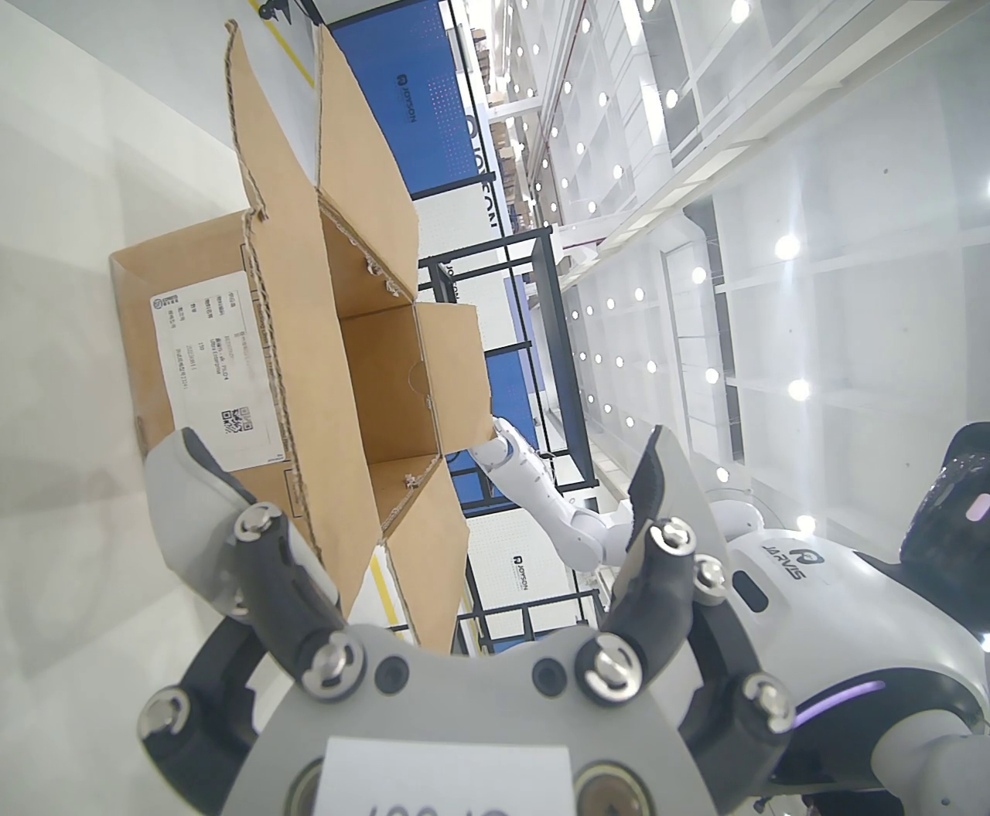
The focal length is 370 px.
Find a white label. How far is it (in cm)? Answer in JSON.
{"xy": [209, 370], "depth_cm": 24.4}
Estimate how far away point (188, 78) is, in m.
1.242
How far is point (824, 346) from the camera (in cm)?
376.4
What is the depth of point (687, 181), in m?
4.150
